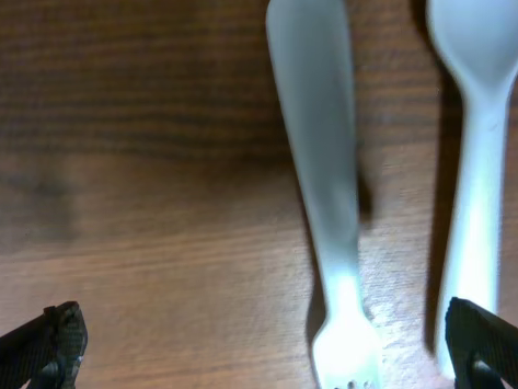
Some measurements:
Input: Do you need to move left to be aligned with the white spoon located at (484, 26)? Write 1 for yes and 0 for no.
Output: 0
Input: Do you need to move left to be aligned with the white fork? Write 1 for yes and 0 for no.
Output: 0
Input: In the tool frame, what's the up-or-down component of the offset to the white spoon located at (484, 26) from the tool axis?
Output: up by 7 cm
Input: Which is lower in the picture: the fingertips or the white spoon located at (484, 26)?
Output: the fingertips
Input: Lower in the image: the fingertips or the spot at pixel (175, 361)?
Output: the spot at pixel (175, 361)
